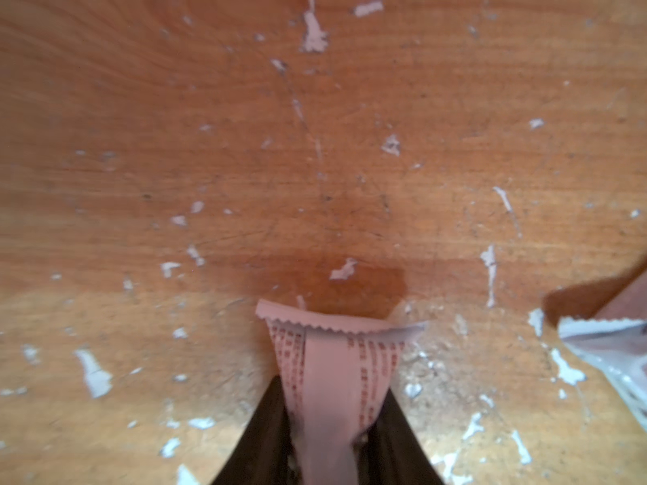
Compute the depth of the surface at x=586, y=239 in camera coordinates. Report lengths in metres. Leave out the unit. 0.097
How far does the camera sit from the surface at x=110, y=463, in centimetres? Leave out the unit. 10.8
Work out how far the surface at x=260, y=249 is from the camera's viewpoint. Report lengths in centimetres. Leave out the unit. 9.8
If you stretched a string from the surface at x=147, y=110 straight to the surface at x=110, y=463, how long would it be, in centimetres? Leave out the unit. 12.7
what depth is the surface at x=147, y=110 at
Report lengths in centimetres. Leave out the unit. 9.3
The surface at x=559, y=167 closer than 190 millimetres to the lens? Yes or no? yes
